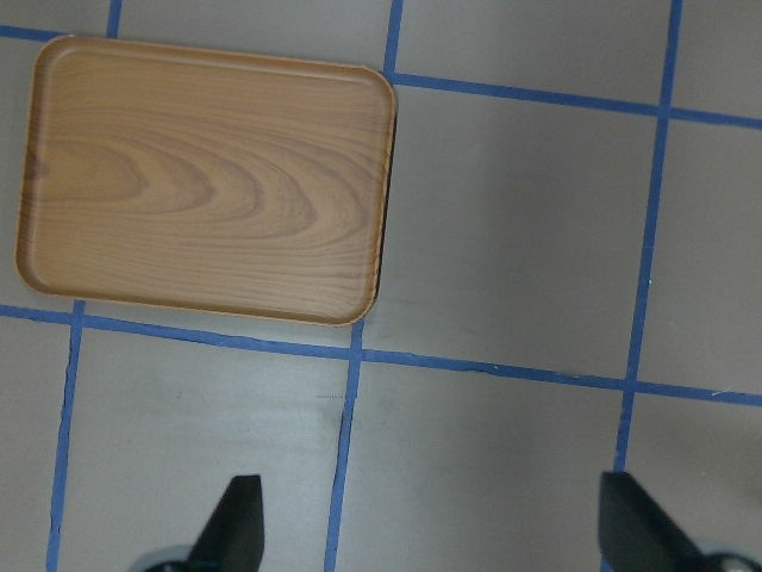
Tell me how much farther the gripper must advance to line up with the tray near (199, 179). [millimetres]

Estimated 330 mm.

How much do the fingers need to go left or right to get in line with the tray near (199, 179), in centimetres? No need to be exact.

That's 17 cm left.

